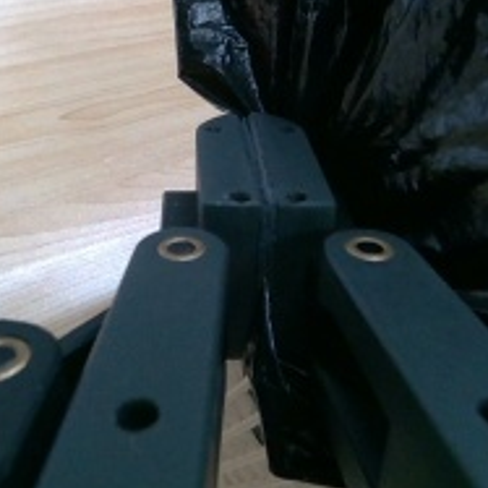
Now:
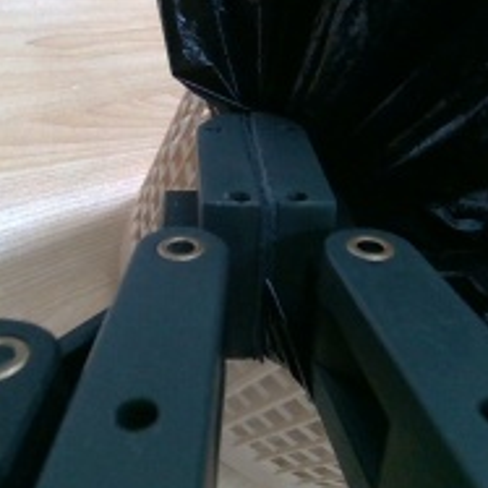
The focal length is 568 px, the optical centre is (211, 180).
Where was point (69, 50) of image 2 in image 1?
[101, 120]
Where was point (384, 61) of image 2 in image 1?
hidden
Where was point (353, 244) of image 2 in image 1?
on the gripper
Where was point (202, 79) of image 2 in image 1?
on the gripper
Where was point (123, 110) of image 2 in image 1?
[155, 180]
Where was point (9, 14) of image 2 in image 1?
[42, 89]
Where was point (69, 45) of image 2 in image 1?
[100, 115]
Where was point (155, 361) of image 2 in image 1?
on the gripper
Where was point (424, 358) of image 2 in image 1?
on the gripper
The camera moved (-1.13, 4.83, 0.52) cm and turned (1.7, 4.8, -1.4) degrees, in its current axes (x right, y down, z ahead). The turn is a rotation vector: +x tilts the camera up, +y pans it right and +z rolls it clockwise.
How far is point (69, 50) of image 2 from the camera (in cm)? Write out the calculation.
In image 1: (101, 120)
Lens distortion: small
Without the rotation = (101, 120) rotated by (-1.7, -4.8, 1.4) degrees = (52, 133)
Shift in y = 133 − 50 = 83 px
Pixels from centre = 133 − 180 = -47 px
Depth = (focal length × move down − pixels from centre × move ahead) / shift = (568 × 4.83 − (-47) × 0.52) / 83 = (2743.44 − (-24.44)) / 83 = 2767.88 / 83 = 33.3 cm
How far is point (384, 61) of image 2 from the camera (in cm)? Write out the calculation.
In image 1: hidden, so can't triangulate
Depth by eye ≈ 10.4 cm
